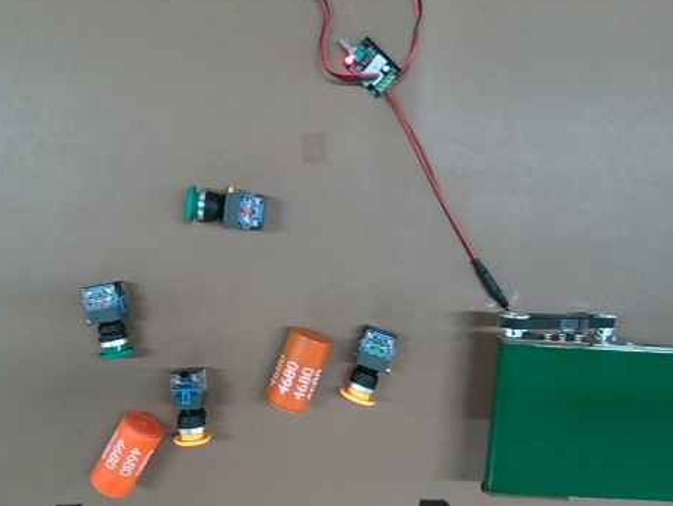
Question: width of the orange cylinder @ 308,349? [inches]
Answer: ~1.8in

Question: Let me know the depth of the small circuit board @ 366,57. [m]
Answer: ~0.545m

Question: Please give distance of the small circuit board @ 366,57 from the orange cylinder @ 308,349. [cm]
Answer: ~29.0cm

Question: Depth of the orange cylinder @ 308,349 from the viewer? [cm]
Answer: ~56.4cm

